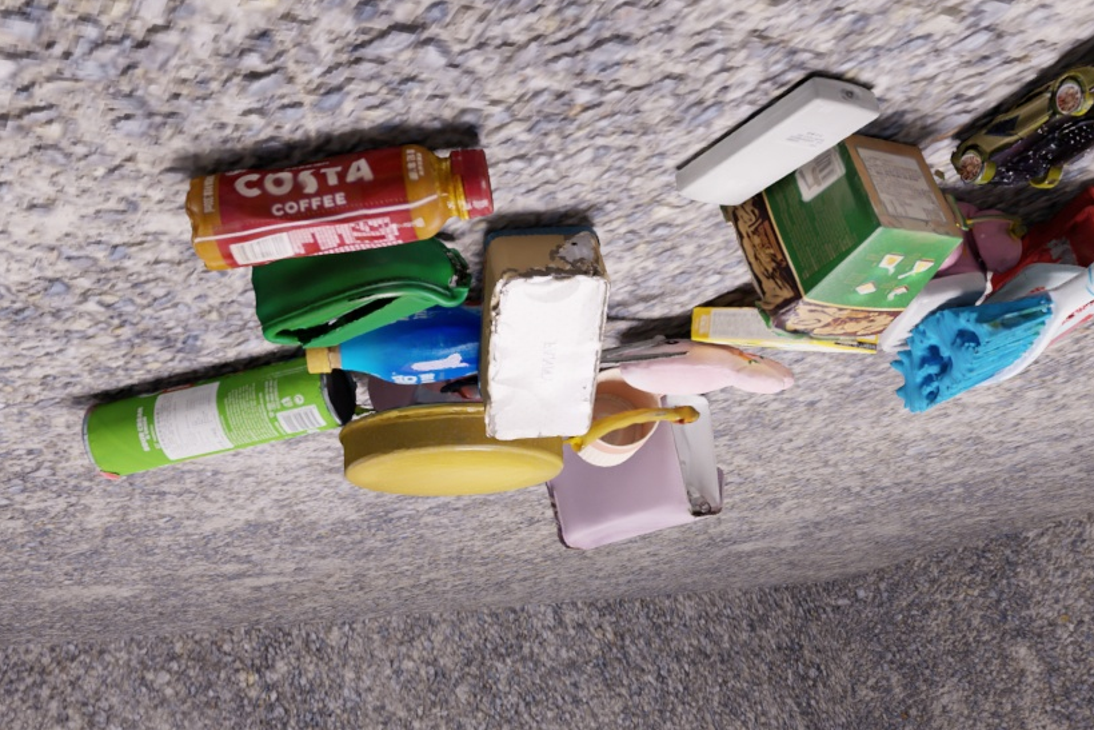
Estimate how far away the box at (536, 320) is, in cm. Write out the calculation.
Edges: (543, 227), (543, 437)
Physical span across the view ≈ 15.5 cm
Span in the image = 437 − 227 = 210 px
Focal length ≈ 1220 px
Depth = focal length × physical span ÷ span in the image = 1220 × 15.5 ÷ 210 = 90.0 cm
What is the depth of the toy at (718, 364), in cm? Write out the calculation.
Edges: (619, 372), (792, 373)
Physical span across the view ≈ 15.9 cm
Span in the image = √((792 − 619)² + (373 − 372)²) = 173 px
Depth = focal length × physical span ÷ span in the image = 1220 × 15.9 ÷ 173 = 112.1 cm
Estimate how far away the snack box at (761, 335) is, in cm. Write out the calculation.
Edges: (690, 332), (874, 345)
Physical span across the view ≈ 15.9 cm
Span in the image = √((874 − 690)² + (345 − 332)²) = 184 px
Depth = focal length × physical span ÷ span in the image = 1220 × 15.9 ÷ 184 = 105.4 cm
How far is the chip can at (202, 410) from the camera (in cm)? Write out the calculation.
Edges: (86, 445), (354, 384)
Physical span across the view ≈ 24.1 cm
Span in the image = √((354 − 86)² + (445 − 384)²) = 275 px
Depth = focal length × physical span ÷ span in the image = 1220 × 24.1 ÷ 275 = 106.9 cm
